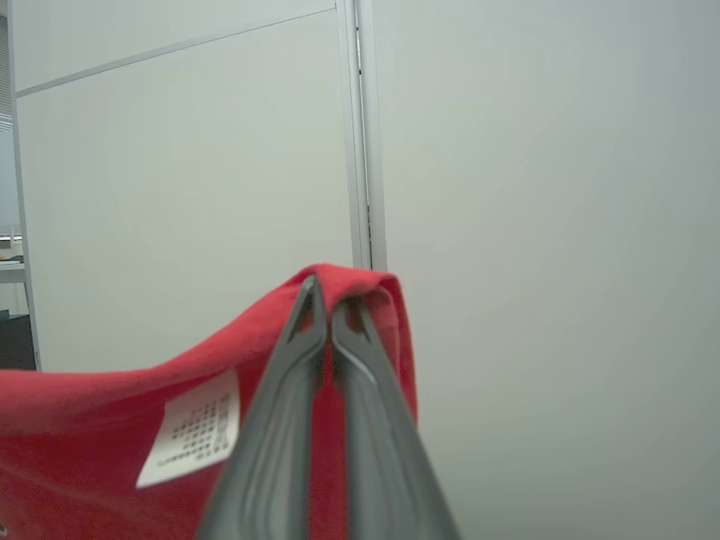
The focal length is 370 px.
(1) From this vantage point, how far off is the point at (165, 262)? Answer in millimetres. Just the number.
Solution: 883
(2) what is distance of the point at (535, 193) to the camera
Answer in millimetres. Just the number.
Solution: 689
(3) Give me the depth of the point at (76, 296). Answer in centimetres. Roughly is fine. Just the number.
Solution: 96
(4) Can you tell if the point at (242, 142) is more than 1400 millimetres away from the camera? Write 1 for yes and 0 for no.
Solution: 0
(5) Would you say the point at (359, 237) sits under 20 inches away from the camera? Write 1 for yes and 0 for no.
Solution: 0
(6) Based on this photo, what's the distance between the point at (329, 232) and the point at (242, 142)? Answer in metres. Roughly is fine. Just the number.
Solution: 0.28
